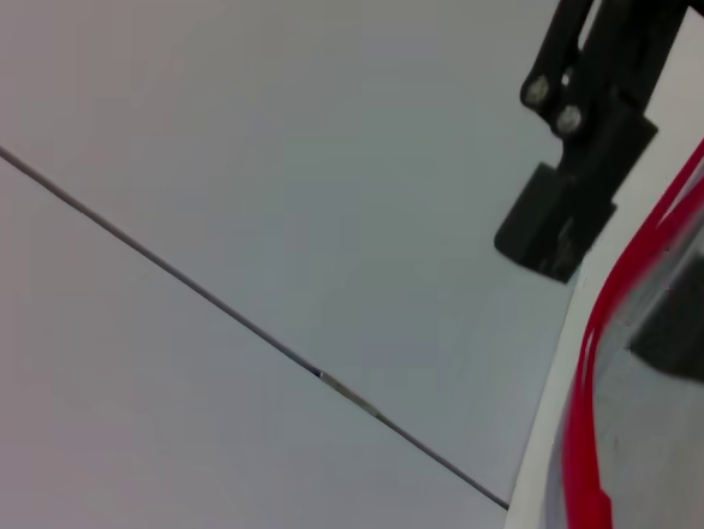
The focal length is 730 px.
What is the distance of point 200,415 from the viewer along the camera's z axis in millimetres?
331

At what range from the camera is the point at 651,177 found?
0.511 m

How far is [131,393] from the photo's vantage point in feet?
1.030

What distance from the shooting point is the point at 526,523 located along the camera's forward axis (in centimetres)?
42.6

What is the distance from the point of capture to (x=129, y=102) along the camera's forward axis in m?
0.323

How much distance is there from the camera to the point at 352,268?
1.274 feet

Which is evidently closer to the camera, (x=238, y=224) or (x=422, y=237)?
(x=238, y=224)

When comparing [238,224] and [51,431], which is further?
[238,224]

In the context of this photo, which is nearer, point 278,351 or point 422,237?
point 278,351

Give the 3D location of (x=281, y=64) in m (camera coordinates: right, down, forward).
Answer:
(-0.035, -0.101, 0.371)

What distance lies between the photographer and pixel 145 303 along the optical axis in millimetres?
320

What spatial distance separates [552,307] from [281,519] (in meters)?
0.231

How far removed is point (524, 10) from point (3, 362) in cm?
38.1

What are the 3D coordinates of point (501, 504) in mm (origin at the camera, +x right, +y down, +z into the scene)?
(90, 145, 443)

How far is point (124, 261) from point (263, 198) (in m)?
0.076

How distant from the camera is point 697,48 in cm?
54.2

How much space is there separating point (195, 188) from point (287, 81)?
0.255ft
